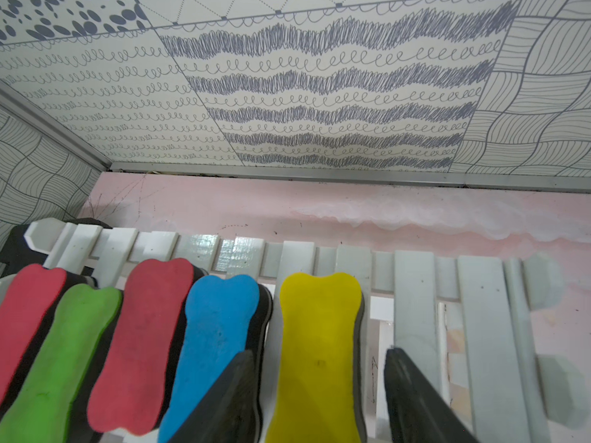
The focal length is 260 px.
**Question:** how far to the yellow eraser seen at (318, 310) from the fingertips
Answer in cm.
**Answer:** 2.2 cm.

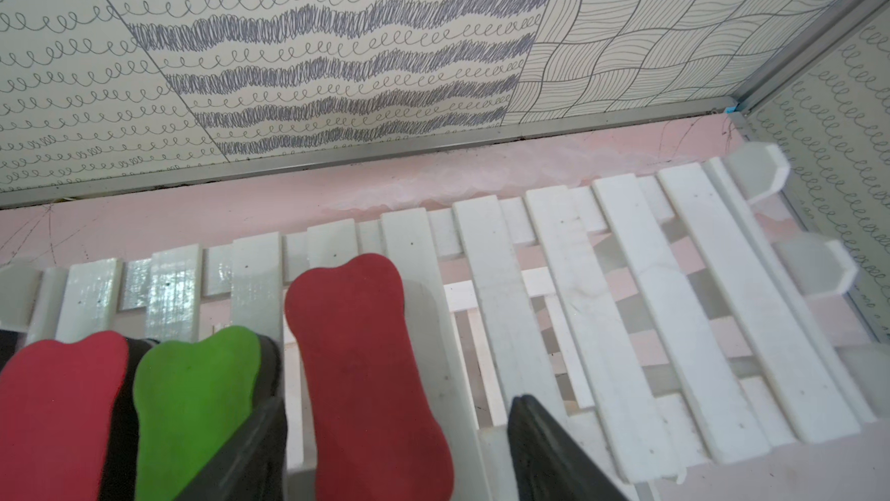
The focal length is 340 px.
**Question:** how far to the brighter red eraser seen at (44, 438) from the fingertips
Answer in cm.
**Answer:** 9.8 cm.

